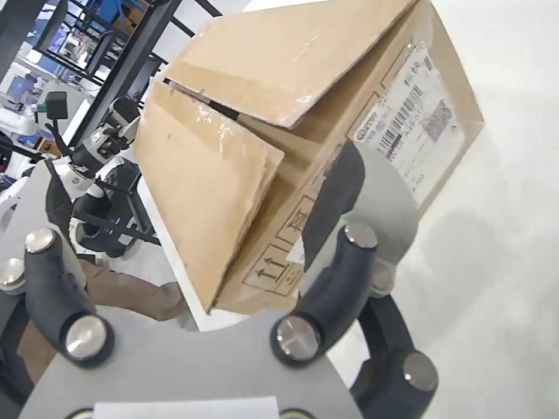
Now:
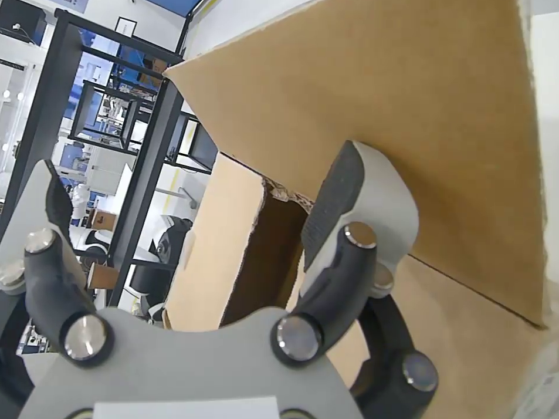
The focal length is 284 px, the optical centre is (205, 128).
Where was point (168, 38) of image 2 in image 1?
out of view
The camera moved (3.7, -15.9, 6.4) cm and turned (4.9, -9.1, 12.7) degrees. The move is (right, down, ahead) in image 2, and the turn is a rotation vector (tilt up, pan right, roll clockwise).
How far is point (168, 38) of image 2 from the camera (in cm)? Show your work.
In image 1: out of view, so can't triangulate
Depth: about 392.7 cm
